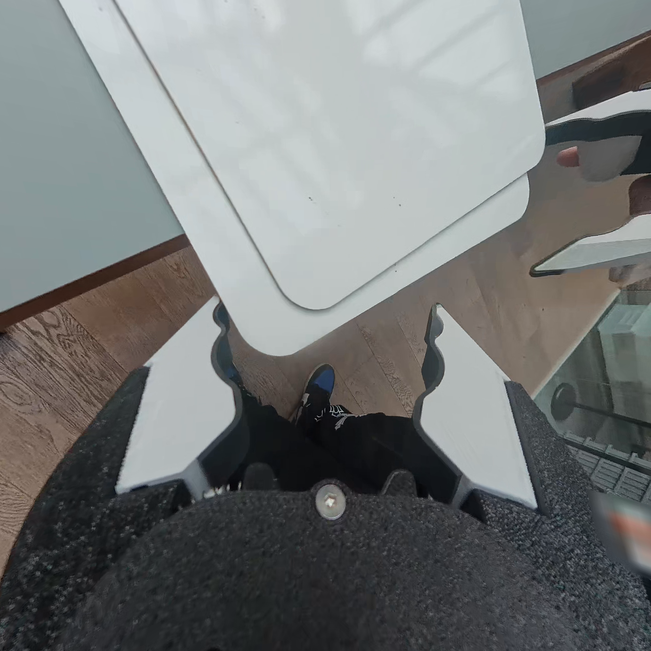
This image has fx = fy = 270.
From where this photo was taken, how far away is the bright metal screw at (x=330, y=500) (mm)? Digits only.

53

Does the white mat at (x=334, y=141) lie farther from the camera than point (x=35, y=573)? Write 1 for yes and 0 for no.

1

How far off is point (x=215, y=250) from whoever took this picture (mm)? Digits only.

114

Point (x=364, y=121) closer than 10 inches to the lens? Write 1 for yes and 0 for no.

1

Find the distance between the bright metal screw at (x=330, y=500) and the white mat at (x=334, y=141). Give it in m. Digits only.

0.143

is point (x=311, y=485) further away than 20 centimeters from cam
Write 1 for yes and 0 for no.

1

